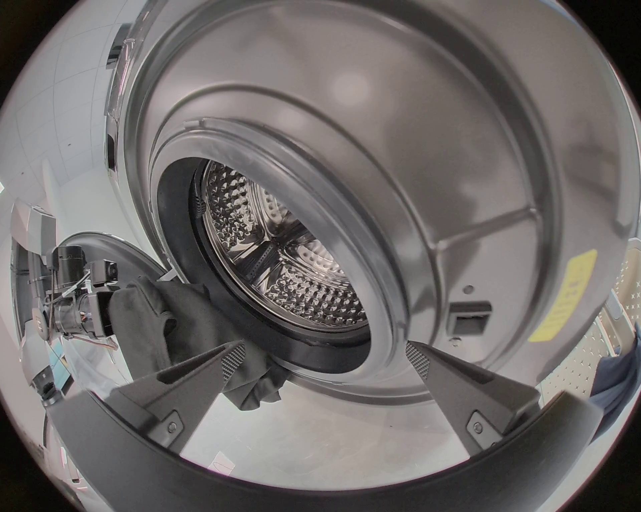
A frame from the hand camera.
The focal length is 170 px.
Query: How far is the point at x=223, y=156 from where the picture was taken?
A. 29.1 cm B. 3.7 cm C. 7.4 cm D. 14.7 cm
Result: C
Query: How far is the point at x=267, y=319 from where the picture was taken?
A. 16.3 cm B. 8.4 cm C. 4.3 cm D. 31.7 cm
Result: D
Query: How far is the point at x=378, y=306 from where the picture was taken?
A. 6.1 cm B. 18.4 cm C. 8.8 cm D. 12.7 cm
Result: C
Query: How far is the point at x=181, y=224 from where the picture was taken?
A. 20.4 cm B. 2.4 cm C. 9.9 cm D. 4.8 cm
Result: A
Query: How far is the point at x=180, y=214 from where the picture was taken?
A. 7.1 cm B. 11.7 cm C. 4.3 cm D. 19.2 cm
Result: D
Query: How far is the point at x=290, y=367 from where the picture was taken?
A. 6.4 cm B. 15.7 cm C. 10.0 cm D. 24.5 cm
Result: D
